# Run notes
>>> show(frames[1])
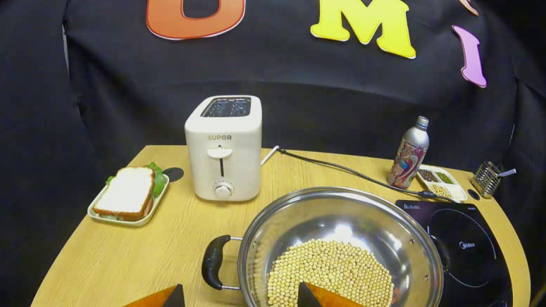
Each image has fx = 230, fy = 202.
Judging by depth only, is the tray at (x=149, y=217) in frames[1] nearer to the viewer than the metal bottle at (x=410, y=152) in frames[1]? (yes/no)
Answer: yes
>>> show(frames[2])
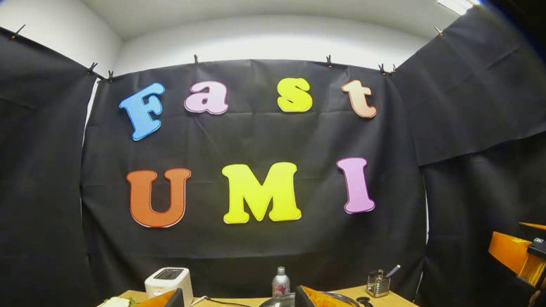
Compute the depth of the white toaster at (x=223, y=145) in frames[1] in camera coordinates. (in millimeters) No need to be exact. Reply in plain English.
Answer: About 323 millimeters.
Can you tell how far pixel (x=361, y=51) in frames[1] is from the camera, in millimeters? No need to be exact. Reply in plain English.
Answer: I'd estimate 558 millimeters.
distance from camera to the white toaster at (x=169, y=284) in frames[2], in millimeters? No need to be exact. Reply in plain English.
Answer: That's 501 millimeters.
